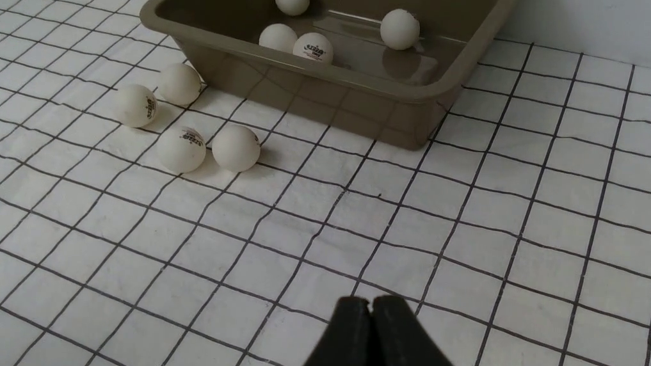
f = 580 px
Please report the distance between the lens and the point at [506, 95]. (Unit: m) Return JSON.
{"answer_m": 0.550}
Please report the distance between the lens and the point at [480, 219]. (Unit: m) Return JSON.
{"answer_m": 0.452}
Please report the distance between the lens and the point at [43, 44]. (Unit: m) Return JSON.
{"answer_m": 0.719}
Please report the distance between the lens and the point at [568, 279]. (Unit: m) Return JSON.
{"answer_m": 0.405}
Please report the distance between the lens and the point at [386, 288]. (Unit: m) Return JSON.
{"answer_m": 0.420}
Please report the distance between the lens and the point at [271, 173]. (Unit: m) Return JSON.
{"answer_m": 0.517}
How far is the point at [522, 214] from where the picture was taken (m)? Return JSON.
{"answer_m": 0.451}
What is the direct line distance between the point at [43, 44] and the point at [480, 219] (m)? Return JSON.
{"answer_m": 0.567}
